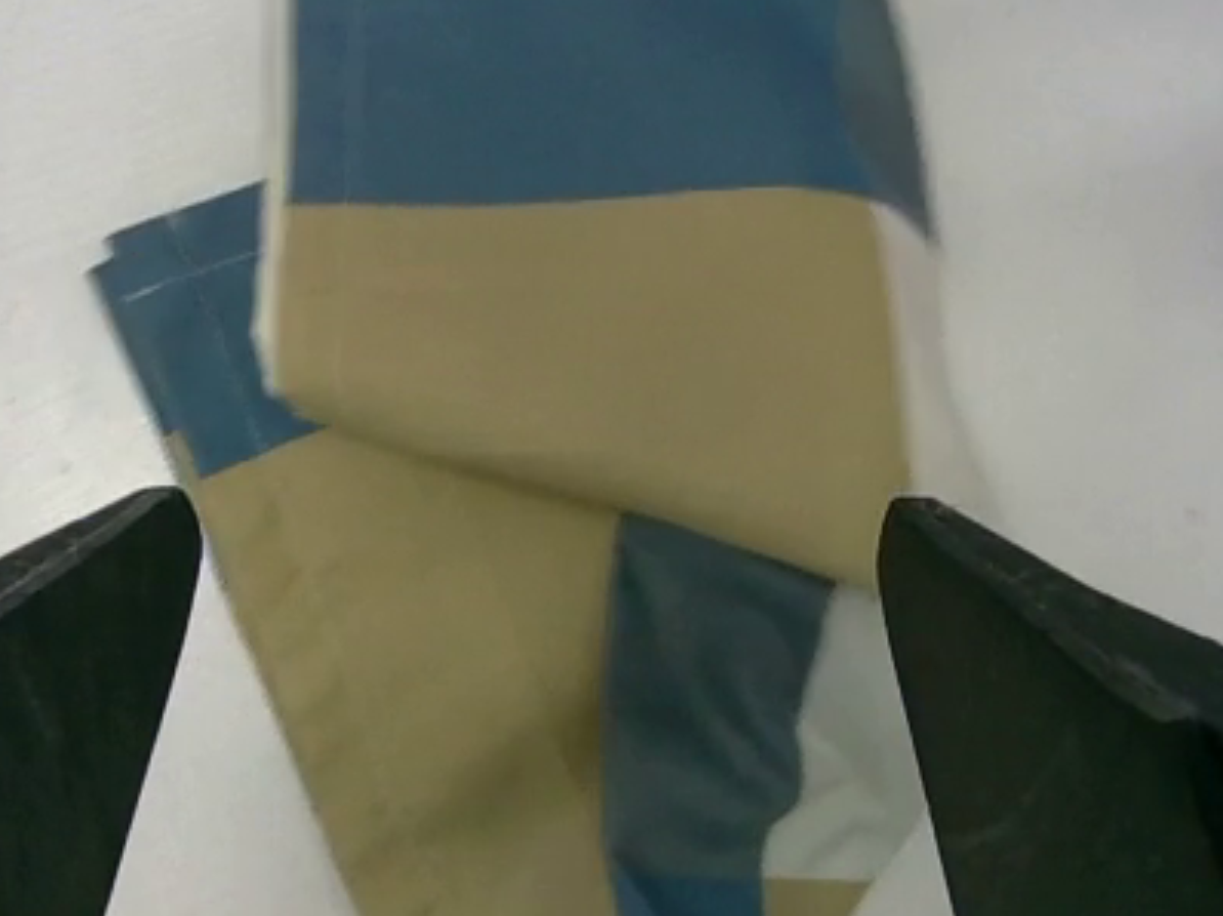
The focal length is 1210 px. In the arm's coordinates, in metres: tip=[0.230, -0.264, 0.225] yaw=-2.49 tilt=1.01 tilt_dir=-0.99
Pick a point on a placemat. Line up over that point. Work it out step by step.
Placemat: pixel (588, 318)
Going straight down, the gripper lands at: (488, 527)
Offset right in the picture ≈ 0.029 m
Offset up in the picture ≈ 0.062 m
Picture right, in the arm's axes = (cos(yaw), sin(yaw)) = (cos(-2.49), sin(-2.49)) = (-0.795, -0.606)
Picture up, in the arm's axes = (-sin(yaw), cos(yaw)) = (0.606, -0.795)
Move = offset right × picture right + offset up × picture up = 0.029 × (-0.795, -0.606) + 0.062 × (0.606, -0.795) = (0.015, -0.067) m
Target = tip + move = (0.230, -0.264) + (0.015, -0.067) = (0.245, -0.331) m
Distance to move = √(0.015² + (-0.067)²) = 0.069 m
Lined up to begin with (within 0.02 m)? 0.069 ≥ 0.02, so no
